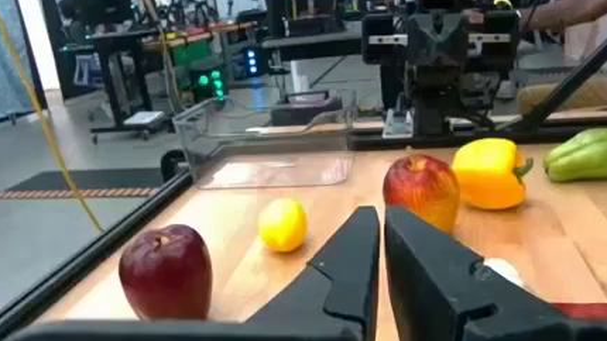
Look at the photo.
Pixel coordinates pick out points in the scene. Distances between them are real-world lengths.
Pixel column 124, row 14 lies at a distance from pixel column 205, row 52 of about 1.1 m.
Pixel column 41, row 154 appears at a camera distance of 4.3 m.
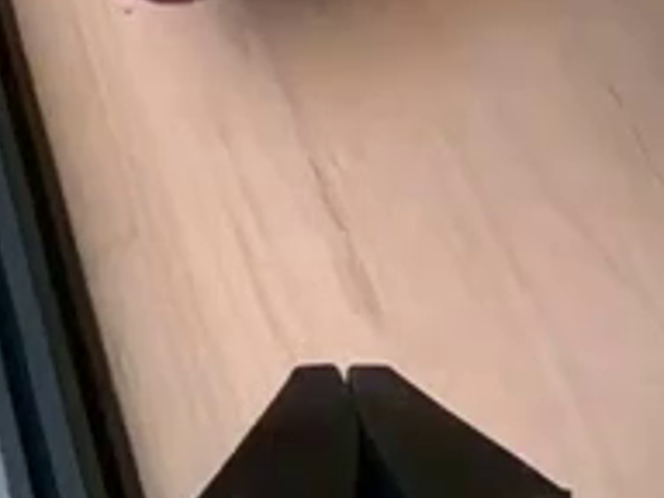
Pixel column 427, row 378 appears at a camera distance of 0.2 m.
